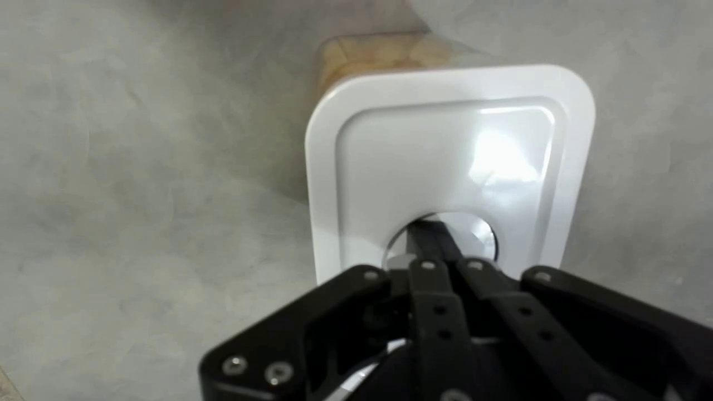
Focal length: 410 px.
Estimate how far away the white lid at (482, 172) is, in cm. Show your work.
Actual size ≈ 10.6 cm
Endpoints: (307, 180), (584, 168)
Size in the image = √((584 - 307)² + (180 - 168)²) = 277 px
Distance from the camera = focal length · actual size / size in the image = 410 · 10.6 / 277 = 15.7 cm
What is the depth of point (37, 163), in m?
0.30
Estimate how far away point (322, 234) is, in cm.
16.0
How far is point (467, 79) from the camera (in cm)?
13.7
